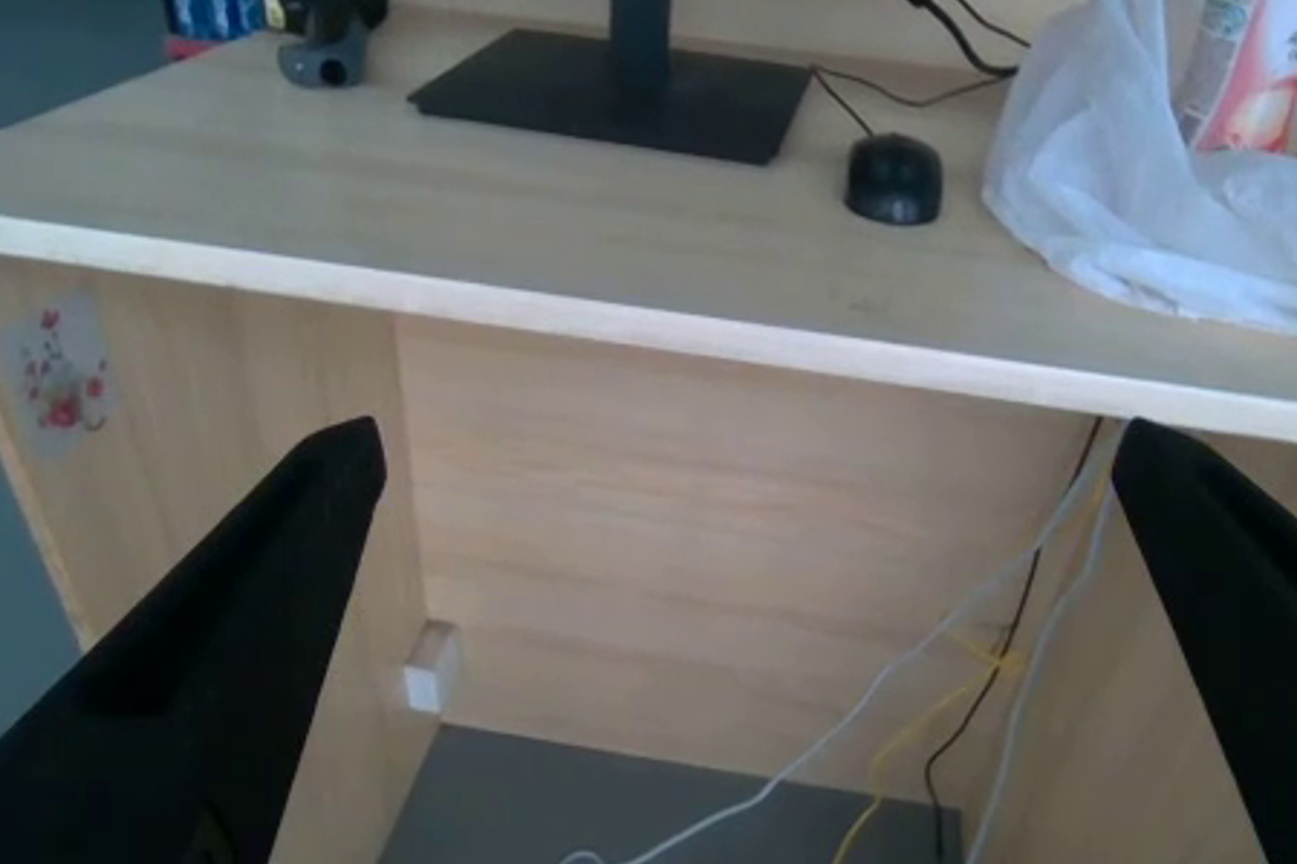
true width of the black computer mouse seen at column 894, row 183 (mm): 53
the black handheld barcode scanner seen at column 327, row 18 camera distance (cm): 62
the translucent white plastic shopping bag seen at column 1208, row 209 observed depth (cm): 43
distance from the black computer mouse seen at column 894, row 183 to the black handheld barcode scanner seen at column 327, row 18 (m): 0.40
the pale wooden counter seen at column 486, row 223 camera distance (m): 0.46
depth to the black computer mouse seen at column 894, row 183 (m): 0.51
